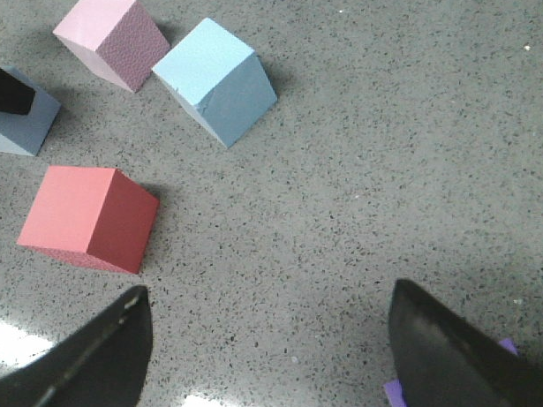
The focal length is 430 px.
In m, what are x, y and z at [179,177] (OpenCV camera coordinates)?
(-0.076, -0.022, 0.361)

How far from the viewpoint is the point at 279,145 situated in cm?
34.4

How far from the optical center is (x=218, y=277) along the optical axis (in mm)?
316

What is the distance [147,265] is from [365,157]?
7.29 inches

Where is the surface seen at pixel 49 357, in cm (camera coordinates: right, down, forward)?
(-4.1, 2.8, 8.1)

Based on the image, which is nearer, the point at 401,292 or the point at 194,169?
the point at 401,292

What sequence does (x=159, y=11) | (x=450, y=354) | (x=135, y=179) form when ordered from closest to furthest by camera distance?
(x=450, y=354) < (x=135, y=179) < (x=159, y=11)

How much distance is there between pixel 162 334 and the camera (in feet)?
1.024

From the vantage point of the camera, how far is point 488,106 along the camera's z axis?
12.12 inches

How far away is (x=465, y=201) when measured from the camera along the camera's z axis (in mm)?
287

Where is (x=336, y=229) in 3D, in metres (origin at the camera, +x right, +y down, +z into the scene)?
(0.046, 0.018, 0.305)

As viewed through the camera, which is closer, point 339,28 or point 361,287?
point 361,287

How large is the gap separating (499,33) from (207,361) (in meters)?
0.319

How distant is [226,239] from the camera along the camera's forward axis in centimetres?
32.6

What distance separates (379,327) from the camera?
273mm

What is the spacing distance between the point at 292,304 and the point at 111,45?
26.3 cm

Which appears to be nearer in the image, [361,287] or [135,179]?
[361,287]

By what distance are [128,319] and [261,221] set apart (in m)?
0.228

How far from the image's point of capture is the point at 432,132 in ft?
1.024

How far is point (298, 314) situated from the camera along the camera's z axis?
290 millimetres

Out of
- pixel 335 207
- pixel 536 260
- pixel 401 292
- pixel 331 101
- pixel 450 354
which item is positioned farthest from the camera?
pixel 331 101

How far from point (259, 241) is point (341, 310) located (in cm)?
7.6

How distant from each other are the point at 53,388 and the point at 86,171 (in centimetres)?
26.5
